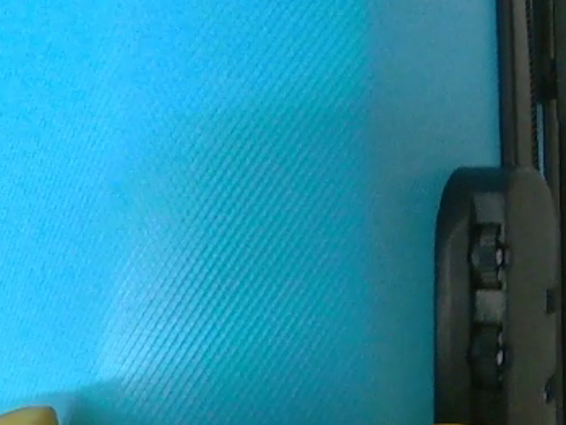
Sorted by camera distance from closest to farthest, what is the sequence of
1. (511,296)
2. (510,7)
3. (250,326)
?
(250,326) → (511,296) → (510,7)

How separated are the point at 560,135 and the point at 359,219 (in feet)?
0.381

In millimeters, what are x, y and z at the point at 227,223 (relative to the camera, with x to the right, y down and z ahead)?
(-8, 1, 87)

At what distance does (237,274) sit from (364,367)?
0.021 meters

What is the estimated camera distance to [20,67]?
102 mm

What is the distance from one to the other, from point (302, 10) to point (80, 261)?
4.9 centimetres

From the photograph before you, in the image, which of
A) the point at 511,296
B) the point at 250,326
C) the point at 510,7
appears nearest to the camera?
the point at 250,326

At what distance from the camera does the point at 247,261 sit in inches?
3.39

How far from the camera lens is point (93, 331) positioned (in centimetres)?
9.3

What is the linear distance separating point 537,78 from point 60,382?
0.146 metres

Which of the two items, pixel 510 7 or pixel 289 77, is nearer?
pixel 289 77

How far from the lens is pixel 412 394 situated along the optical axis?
0.097 metres

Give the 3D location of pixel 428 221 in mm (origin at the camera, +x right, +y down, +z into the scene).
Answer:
(24, 1, 105)

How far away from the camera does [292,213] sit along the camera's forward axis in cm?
8.7

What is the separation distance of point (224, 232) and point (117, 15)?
36mm

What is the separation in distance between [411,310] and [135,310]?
0.041 metres

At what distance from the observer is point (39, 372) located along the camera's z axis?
0.321 ft

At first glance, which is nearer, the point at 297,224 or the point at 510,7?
the point at 297,224

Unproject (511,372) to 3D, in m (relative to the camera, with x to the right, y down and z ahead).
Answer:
(0.037, 0.026, 0.106)

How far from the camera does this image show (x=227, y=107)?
0.087 meters

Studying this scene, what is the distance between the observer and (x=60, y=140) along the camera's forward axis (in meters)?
0.097

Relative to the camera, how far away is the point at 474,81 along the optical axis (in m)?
0.129
